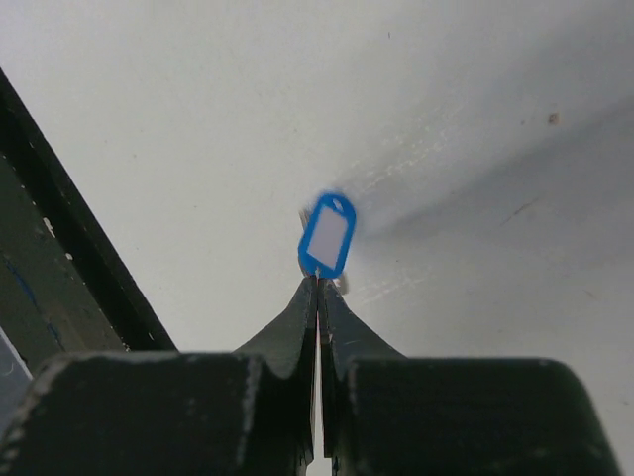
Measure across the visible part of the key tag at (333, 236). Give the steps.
Real span ≈ 2.2 cm
Endpoints: (306, 228), (350, 241)
Span in pixels = √((350 - 306)² + (241 - 228)²) = 46 px
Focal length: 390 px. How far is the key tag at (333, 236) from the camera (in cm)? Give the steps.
Depth = focal length × real span / span in pixels = 390 × 2.2 / 46 = 18.7 cm
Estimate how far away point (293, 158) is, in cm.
19.2
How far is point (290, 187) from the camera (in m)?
0.197
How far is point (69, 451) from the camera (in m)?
0.030
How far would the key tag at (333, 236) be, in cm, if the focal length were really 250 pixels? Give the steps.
Depth = focal length × real span / span in pixels = 250 × 2.2 / 46 = 12.0 cm
